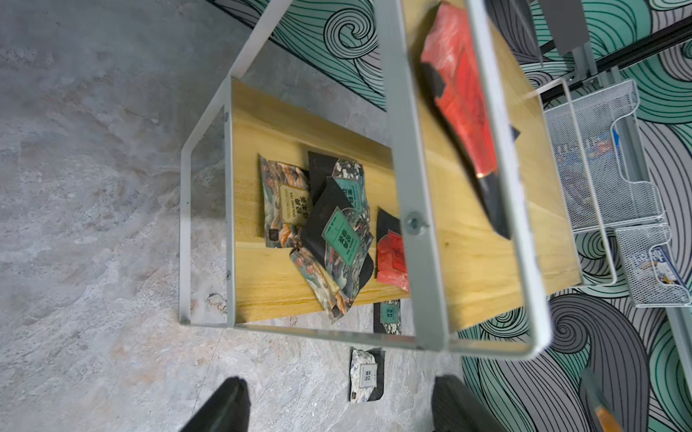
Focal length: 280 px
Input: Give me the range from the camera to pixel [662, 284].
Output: In camera coordinates, pixel [662, 284] has a depth of 0.517 metres.
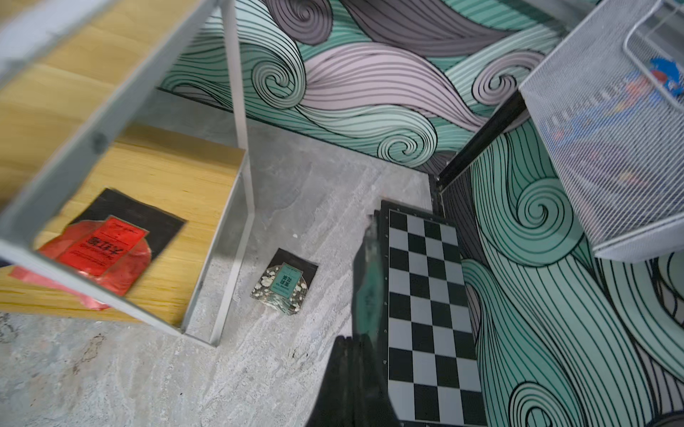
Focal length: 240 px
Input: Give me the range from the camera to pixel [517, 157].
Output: In camera coordinates, pixel [517, 157] has a depth of 0.459 metres.
